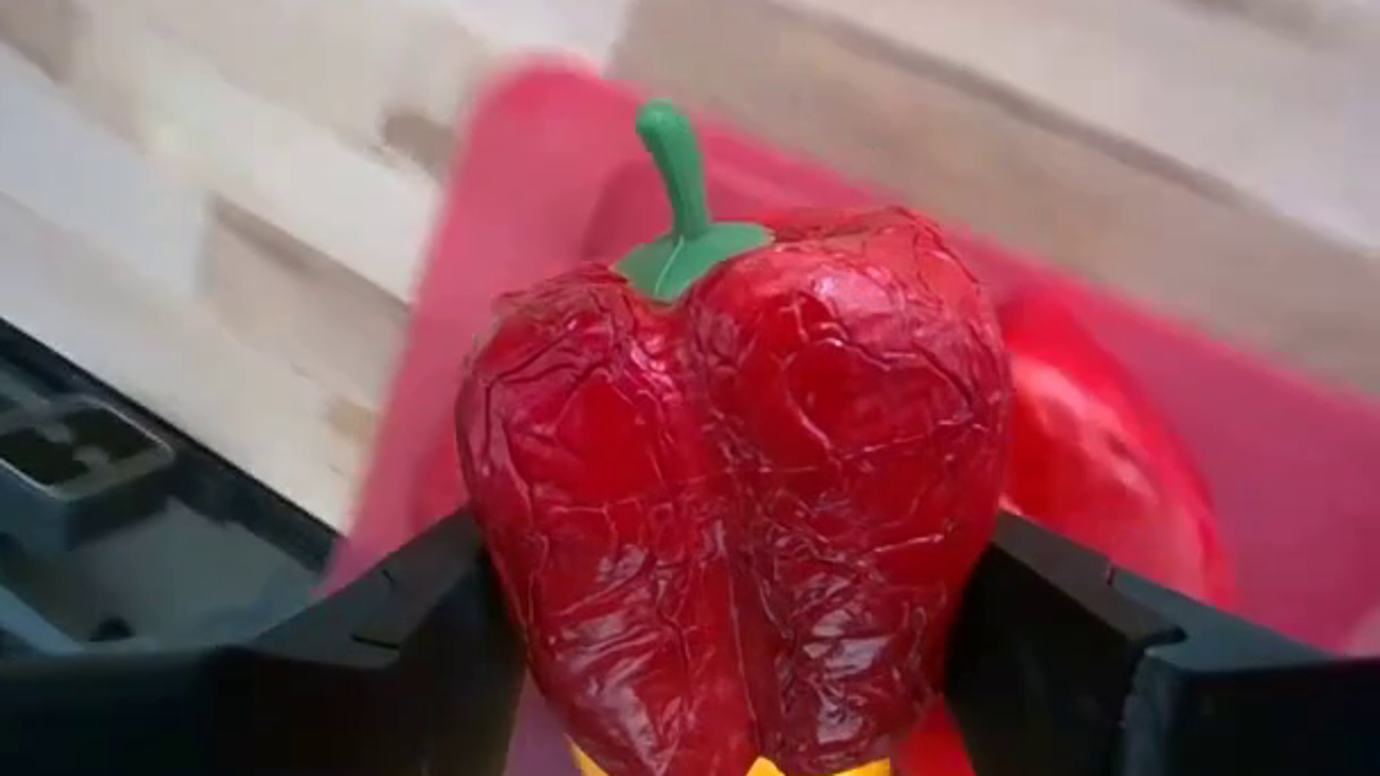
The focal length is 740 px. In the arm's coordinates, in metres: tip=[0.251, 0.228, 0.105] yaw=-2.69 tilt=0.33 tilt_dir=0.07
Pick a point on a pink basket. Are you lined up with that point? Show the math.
Pink basket: at (1199, 427)
Where the gripper would land: (737, 506)
Error right in the image ≈ 0.097 m
Error up in the image ≈ -0.013 m (measured parallel to the ground, though from here the point appears above the landing spot)
Image right, in the arm's axes = (cos(yaw), sin(yaw)) = (cos(-2.69), sin(-2.69)) = (-0.900, -0.436)
Image up, in the arm's axes = (-sin(yaw), cos(yaw)) = (0.436, -0.900)
Move = error right * image right + error up * image up = 0.097 * (-0.900, -0.436) + (-0.013) * (0.436, -0.900) = (-0.093, -0.031) m
New position = tip + move = (0.251, 0.228) + (-0.093, -0.031) = (0.158, 0.197) m
Length of the move = sqrt((-0.093)^2 + (-0.031)^2) = 0.098 m
Lined up (within 0.02 m)? 0.098 >= 0.02, so no
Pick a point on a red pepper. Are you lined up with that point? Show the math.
Red pepper: at (734, 493)
Where the gripper would land: (737, 506)
Error right in the image ≈ 0.006 m
Error up in the image ≈ 0.014 m
Image right, in the arm's axes = (cos(yaw), sin(yaw)) = (cos(-2.69), sin(-2.69)) = (-0.900, -0.436)
Image up, in the arm's axes = (-sin(yaw), cos(yaw)) = (0.436, -0.900)
Move = error right * image right + error up * image up = 0.006 * (-0.900, -0.436) + 0.014 * (0.436, -0.900) = (0.001, -0.015) m
New position = tip + move = (0.251, 0.228) + (0.001, -0.015) = (0.252, 0.213) m
Length of the move = sqrt(0.001^2 + (-0.015)^2) = 0.015 m
Lined up (within 0.02 m)? 0.015 < 0.02, so yes
